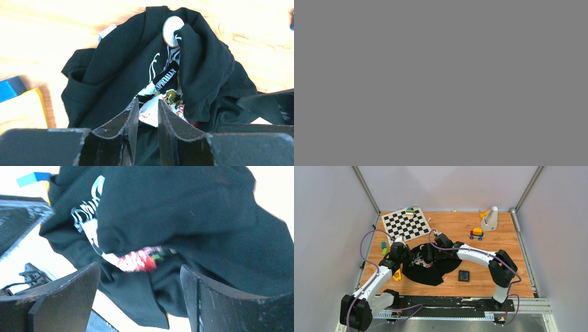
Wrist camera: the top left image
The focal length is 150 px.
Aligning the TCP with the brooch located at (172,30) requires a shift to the right.
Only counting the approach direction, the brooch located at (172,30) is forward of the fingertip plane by 10 cm.
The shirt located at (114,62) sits 7 cm from the gripper's fingertips.
